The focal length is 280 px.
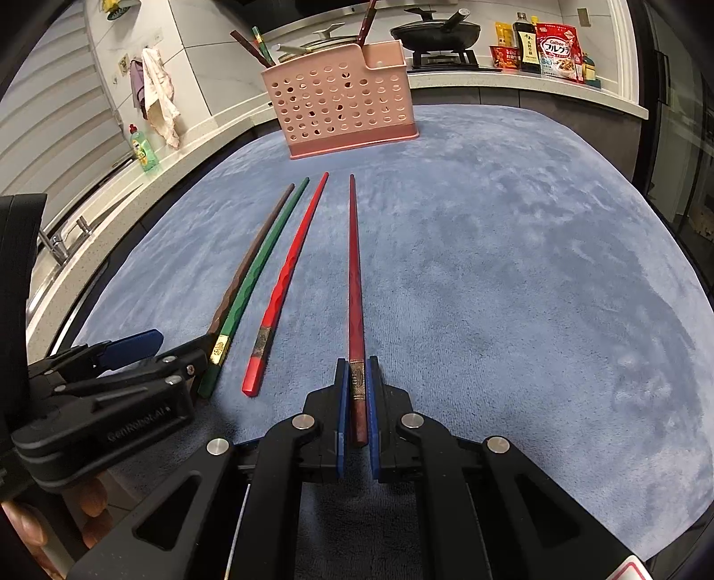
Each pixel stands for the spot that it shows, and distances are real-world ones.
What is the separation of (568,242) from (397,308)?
131mm

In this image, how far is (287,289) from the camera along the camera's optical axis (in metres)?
0.172

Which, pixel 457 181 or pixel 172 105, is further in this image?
pixel 172 105

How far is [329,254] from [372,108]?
0.775ft

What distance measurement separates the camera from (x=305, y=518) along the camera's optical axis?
8.5 cm

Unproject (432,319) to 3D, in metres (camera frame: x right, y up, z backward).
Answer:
(0.037, -0.010, -0.137)

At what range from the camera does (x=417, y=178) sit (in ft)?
0.771

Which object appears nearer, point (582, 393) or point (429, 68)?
point (582, 393)

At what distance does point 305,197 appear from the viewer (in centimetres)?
25.5

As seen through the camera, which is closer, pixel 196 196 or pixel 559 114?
pixel 196 196

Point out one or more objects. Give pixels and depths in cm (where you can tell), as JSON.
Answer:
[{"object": "cereal bag", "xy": [560, 51]}, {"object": "stove", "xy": [445, 60]}, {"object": "tap", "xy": [56, 243]}, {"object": "pink perforated utensil holder", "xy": [341, 105], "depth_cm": 28.8}, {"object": "brown chopstick", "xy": [254, 250], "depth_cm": 21.0}, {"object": "dark red chopstick", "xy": [354, 276], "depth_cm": 16.5}]

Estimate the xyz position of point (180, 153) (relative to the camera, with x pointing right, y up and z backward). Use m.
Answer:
(-0.622, 0.514, -0.719)

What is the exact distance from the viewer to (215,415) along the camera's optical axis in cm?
12.5

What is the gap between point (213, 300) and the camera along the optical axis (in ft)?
0.611

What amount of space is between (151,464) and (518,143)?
18.36 inches

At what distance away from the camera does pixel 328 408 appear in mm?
85

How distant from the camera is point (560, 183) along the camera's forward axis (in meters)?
0.194

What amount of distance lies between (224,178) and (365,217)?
33.0 centimetres
